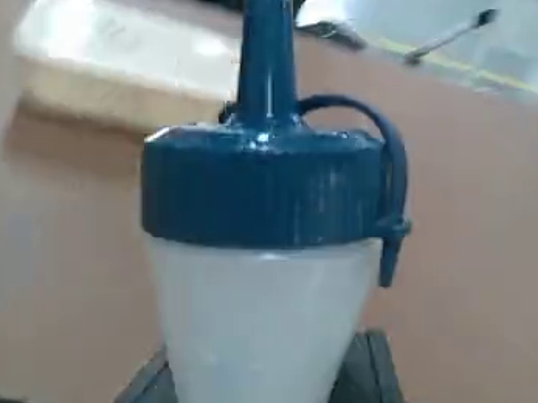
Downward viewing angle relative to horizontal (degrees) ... 37
